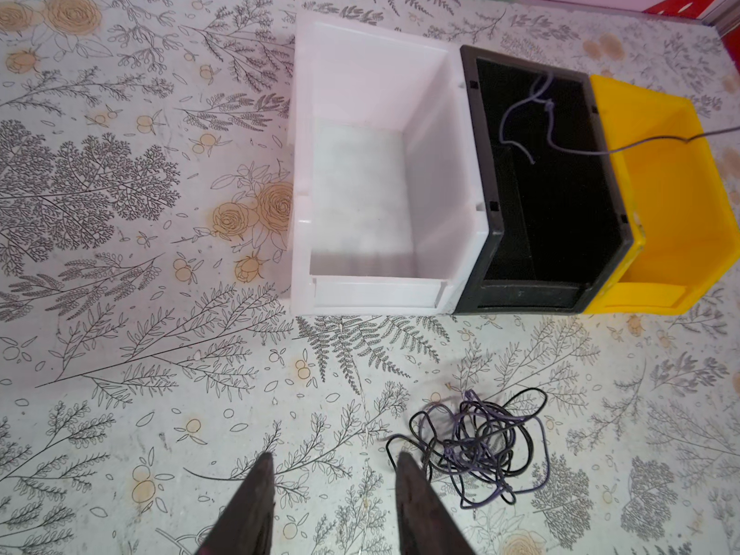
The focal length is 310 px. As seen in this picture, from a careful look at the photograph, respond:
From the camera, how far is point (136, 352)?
187mm

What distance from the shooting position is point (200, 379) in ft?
0.639

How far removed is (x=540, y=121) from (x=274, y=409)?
0.320 meters

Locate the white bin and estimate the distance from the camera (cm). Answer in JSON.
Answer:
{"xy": [387, 63], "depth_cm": 23.7}

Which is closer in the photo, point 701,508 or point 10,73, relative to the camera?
point 10,73

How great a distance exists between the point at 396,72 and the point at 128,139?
20.8cm

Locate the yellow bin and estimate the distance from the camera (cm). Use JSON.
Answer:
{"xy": [675, 202], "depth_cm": 31.2}

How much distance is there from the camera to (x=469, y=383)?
0.255m

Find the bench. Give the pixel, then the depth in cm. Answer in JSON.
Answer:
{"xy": [99, 336], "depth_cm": 18.2}

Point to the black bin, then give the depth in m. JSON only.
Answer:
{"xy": [570, 215], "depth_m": 0.270}

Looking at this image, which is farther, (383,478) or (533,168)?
(533,168)

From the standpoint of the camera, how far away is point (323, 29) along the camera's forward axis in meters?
0.212

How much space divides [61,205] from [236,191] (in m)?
0.115

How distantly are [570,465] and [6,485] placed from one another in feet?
1.259

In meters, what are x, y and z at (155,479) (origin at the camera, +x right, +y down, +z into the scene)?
(-0.131, 0.116, 0.173)

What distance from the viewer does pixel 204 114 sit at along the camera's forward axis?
0.243 meters

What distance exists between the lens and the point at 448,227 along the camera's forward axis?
0.223 meters

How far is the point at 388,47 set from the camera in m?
0.228

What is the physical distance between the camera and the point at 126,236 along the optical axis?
202 millimetres

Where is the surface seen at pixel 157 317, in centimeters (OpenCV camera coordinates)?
(-14.4, 2.5, 19.6)

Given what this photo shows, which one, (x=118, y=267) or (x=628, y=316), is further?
(x=628, y=316)

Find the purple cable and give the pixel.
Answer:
[502,130]
